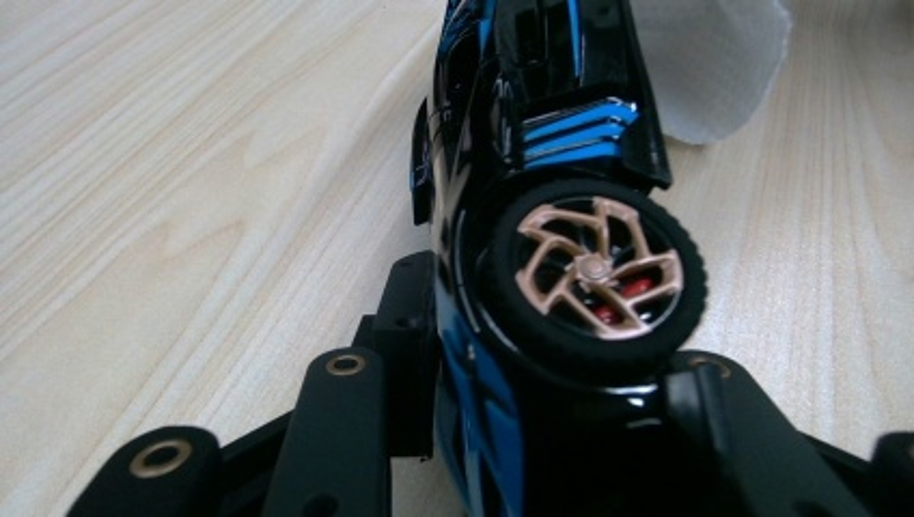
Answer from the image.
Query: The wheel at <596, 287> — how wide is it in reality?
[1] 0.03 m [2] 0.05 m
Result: [1] 0.03 m
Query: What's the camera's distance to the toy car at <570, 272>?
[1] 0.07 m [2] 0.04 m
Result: [1] 0.07 m
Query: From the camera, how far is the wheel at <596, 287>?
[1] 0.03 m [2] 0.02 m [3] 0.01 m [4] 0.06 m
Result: [4] 0.06 m
